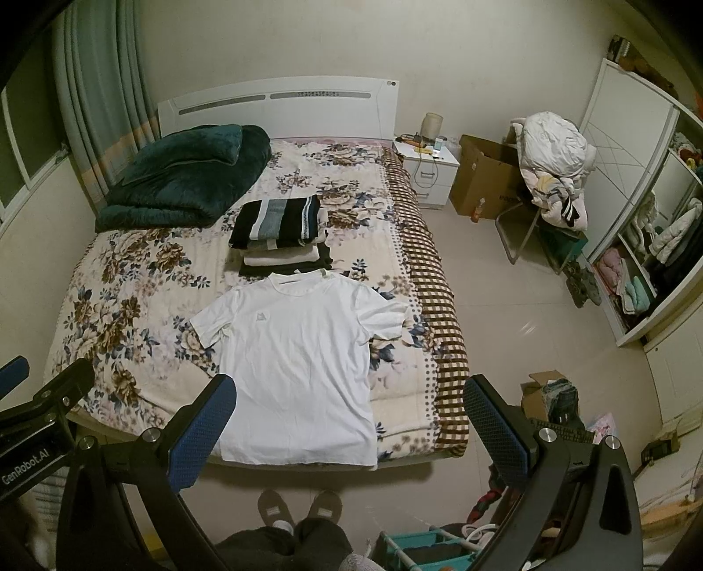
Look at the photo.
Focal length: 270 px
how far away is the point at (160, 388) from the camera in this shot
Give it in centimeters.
Maybe 64.4 cm.

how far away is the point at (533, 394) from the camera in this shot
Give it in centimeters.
The depth is 105.3 cm.

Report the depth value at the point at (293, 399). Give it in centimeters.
Estimated at 69.3 cm.

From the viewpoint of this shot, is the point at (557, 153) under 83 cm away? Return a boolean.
false

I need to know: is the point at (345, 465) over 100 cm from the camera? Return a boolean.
false

